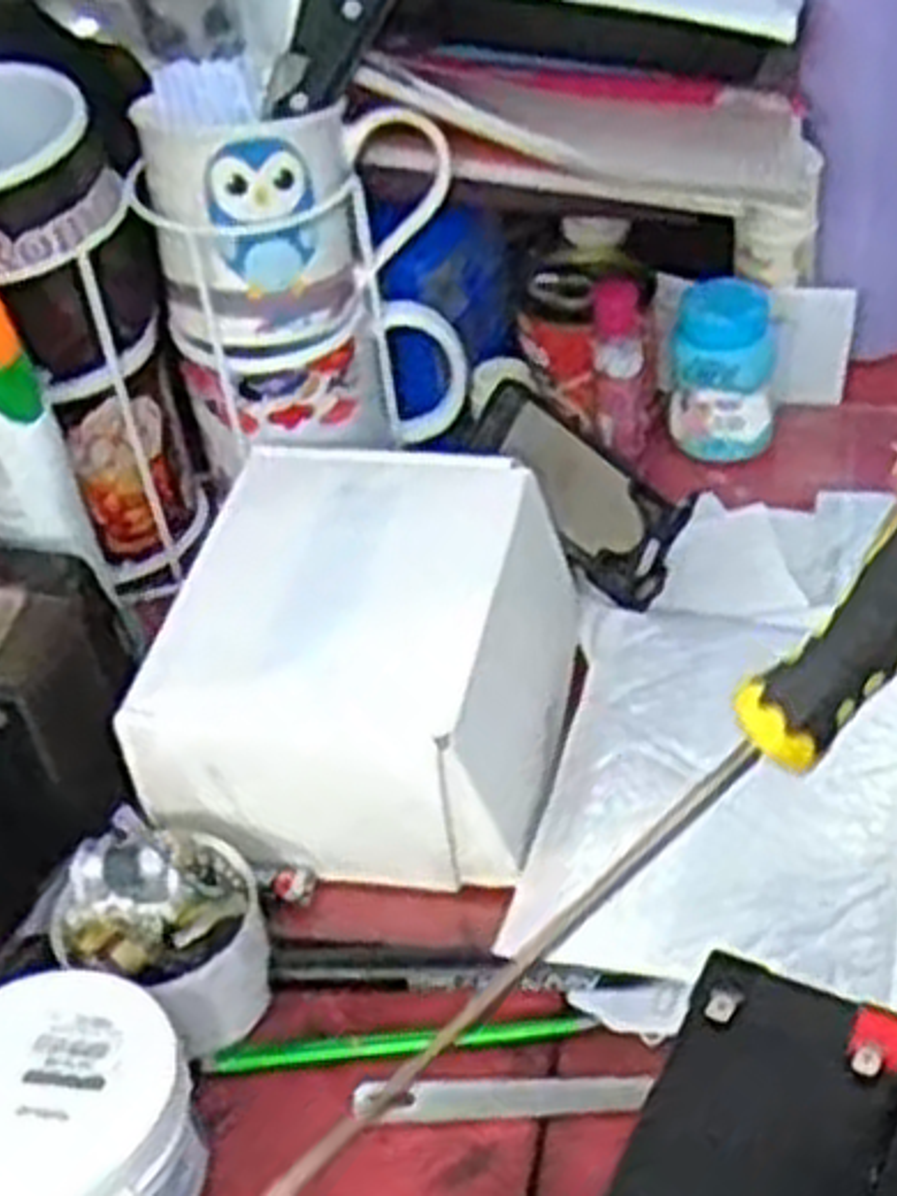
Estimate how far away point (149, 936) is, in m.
0.510
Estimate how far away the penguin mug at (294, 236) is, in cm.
64.2
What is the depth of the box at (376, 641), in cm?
61.8
